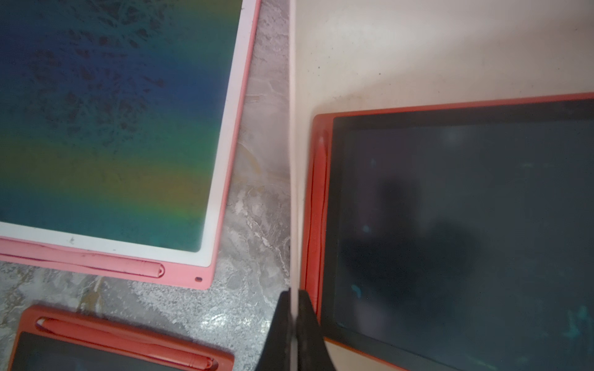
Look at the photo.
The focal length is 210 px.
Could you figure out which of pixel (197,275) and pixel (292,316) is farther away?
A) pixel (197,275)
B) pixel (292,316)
A
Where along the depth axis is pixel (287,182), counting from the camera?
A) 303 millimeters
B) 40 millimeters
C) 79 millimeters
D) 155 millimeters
D
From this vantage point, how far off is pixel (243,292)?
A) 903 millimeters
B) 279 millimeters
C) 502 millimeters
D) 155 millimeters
D
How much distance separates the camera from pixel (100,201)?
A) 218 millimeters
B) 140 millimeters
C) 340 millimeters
B
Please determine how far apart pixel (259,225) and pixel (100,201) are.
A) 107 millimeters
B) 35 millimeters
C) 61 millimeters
A
